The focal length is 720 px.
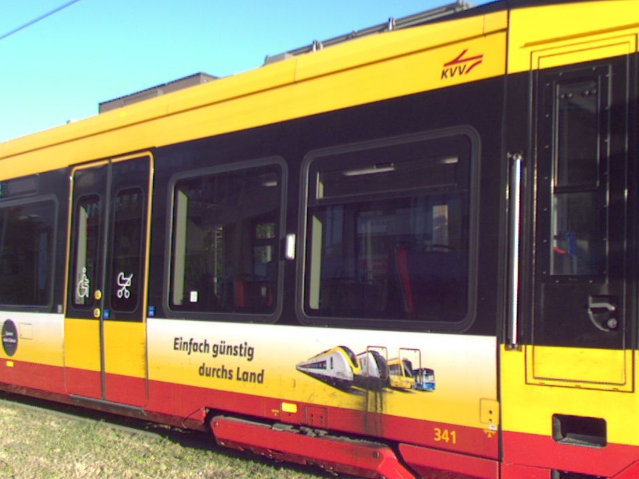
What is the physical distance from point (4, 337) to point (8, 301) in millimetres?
432

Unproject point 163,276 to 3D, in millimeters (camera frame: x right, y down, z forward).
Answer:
(-1373, 321, 6457)

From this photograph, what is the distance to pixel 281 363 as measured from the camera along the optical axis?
17.7ft

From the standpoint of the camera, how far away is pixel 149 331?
661 centimetres

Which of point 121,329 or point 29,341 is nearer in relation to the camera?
point 121,329

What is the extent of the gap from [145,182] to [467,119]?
333cm

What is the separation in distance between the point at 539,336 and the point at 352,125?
6.20 ft

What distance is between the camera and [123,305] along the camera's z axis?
6873 mm

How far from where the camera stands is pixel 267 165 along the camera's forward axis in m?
5.75

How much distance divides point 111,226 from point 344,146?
3.13 metres

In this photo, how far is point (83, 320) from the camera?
7411mm

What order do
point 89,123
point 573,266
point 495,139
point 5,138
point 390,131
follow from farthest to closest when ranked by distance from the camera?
point 5,138 > point 89,123 > point 390,131 > point 495,139 > point 573,266

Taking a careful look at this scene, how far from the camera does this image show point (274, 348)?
18.0 ft

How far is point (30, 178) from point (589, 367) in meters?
6.78

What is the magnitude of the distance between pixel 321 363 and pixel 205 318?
1.40 m

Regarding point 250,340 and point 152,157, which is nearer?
point 250,340

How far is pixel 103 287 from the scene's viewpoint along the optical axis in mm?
7224

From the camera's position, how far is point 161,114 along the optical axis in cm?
673

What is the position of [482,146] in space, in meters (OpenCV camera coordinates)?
(0.99, -0.54, 4.40)

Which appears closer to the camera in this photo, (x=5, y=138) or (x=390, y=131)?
(x=390, y=131)

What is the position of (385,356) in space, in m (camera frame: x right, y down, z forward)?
(0.43, 0.75, 4.74)

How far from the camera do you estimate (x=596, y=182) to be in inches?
156

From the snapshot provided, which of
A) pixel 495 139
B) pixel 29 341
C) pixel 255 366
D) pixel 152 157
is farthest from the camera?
pixel 29 341
